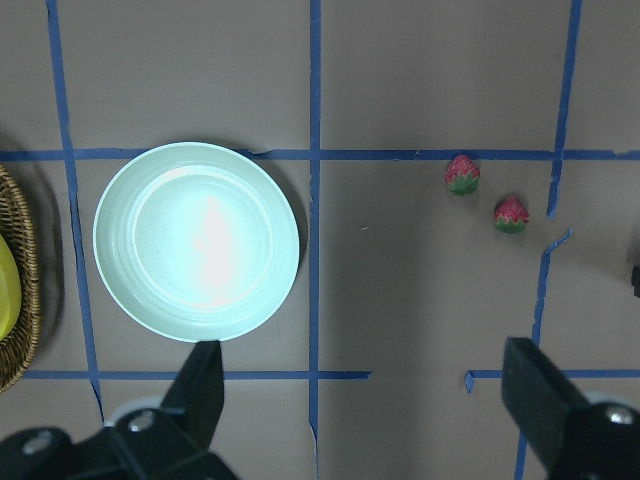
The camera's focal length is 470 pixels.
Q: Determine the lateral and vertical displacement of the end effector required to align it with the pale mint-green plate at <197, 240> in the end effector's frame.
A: Aligning the claw with the pale mint-green plate at <197, 240> in the gripper frame takes 147 millimeters to the left and 26 millimeters down.
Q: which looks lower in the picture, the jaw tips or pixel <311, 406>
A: Pixel <311, 406> is lower in the picture.
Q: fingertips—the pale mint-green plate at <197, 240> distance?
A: From the end effector fingertips to the pale mint-green plate at <197, 240> it is 335 millimeters.
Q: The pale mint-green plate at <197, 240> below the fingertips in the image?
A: No.
